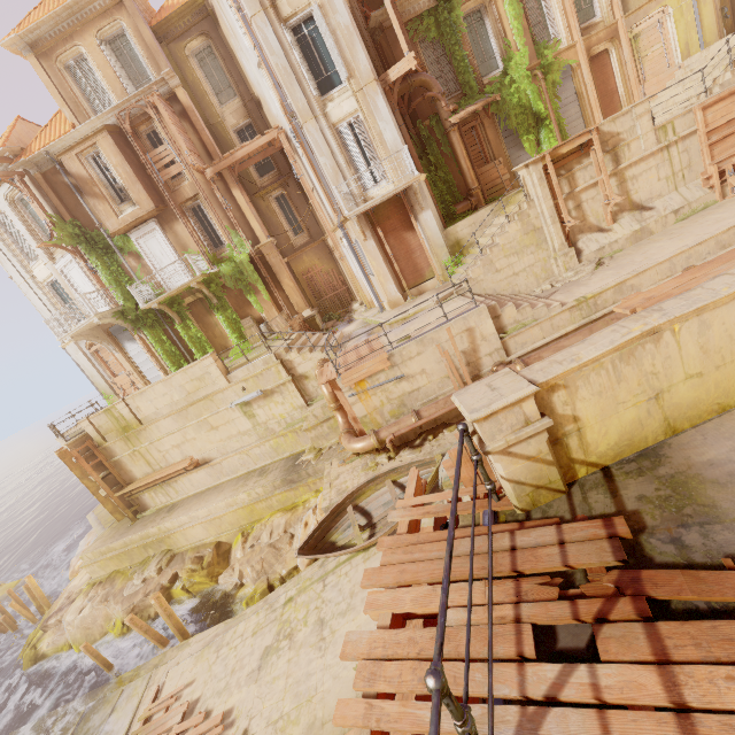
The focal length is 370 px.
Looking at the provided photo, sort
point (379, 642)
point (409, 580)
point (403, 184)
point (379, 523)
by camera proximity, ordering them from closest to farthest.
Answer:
point (379, 642) < point (409, 580) < point (379, 523) < point (403, 184)

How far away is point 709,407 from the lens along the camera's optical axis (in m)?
3.38

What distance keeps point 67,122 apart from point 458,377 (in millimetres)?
21999

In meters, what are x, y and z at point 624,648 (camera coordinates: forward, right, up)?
(2.18, 1.52, -1.67)

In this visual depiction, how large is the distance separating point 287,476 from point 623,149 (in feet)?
59.0

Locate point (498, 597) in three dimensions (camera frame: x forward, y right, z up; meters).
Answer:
(2.79, 1.00, -1.75)

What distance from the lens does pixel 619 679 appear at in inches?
81.4

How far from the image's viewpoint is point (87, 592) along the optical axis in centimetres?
1806

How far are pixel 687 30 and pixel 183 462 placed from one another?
30233mm

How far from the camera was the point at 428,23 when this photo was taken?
635 inches

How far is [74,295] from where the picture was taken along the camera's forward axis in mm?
20688

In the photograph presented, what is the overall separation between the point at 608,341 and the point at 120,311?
2284 cm

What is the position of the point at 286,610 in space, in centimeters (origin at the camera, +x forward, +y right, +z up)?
(1127, -248, -745)

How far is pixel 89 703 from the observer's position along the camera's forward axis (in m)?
13.4

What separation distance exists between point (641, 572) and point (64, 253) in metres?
25.7

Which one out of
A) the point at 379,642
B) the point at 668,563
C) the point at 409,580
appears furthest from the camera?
the point at 409,580

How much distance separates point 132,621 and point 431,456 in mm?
12530

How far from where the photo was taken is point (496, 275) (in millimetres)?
14531

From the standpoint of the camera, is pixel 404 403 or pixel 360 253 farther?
pixel 360 253

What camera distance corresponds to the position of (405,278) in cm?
1706

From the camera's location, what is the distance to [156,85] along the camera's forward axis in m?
17.2

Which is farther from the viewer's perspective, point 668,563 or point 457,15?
point 457,15

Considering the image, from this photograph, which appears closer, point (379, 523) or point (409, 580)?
point (409, 580)
